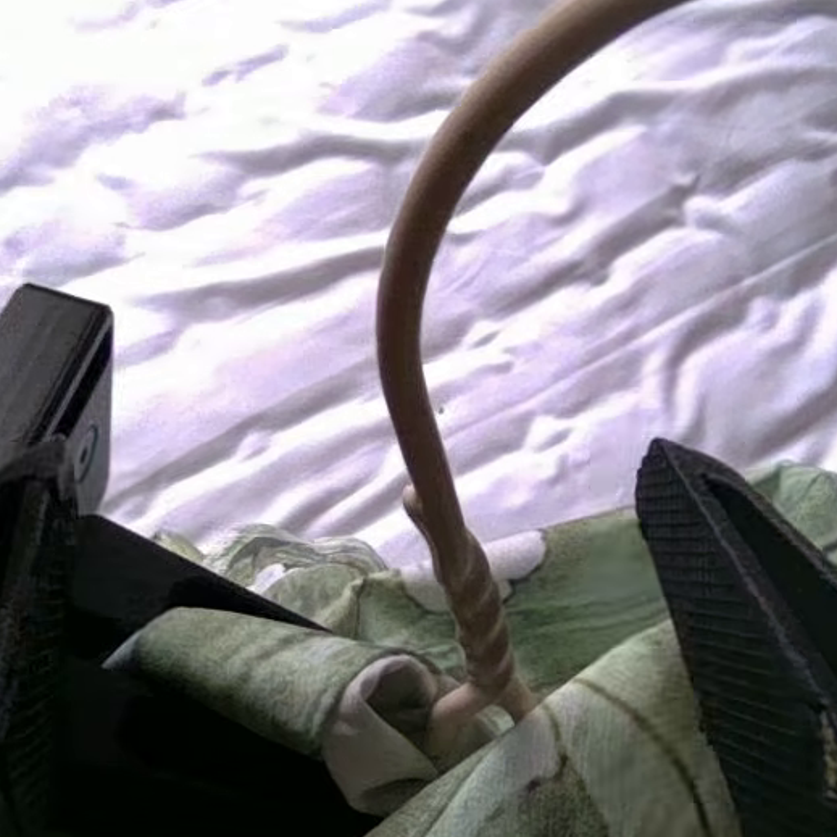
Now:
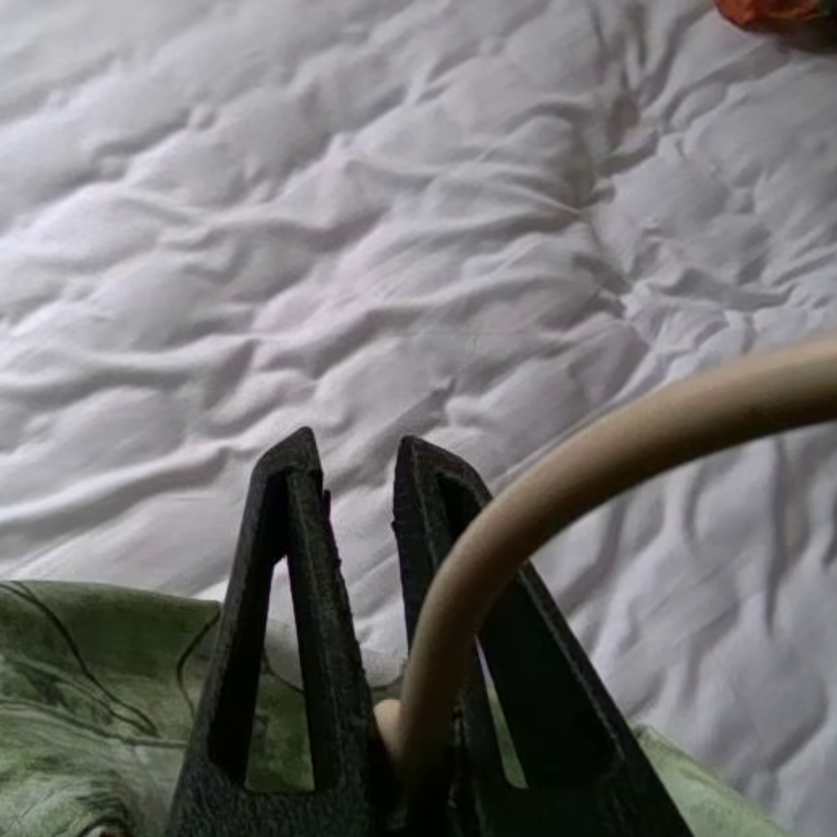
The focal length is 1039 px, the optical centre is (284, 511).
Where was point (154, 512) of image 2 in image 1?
[360, 287]
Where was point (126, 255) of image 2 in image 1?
[359, 17]
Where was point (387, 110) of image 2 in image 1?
out of view
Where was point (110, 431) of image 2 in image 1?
[324, 202]
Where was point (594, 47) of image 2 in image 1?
out of view
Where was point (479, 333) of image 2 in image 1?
[735, 126]
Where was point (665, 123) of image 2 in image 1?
out of view
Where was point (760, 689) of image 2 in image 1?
out of view
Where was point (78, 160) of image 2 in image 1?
out of view
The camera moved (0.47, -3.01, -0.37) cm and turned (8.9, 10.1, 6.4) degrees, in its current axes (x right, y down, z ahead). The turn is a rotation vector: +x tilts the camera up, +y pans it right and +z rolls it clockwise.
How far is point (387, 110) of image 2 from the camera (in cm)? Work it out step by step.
Same point in image 1: out of view, so can't triangulate
Depth by eye ≈ 66.8 cm
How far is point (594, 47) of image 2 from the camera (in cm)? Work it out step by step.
Same point in image 1: out of view, so can't triangulate
Depth by eye ≈ 70.1 cm
